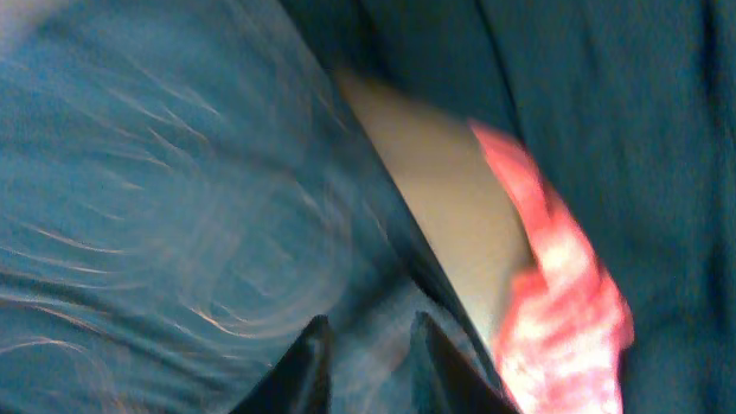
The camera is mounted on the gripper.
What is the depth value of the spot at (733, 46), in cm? 15.0
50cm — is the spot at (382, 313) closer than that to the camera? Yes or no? Yes
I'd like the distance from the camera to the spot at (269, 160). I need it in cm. 20.4
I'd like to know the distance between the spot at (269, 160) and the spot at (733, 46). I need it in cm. 20.7
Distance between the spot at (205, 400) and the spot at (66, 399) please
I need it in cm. 7.8
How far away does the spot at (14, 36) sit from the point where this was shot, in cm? 20.8
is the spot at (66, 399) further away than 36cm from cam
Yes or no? No
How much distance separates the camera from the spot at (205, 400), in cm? 20.9
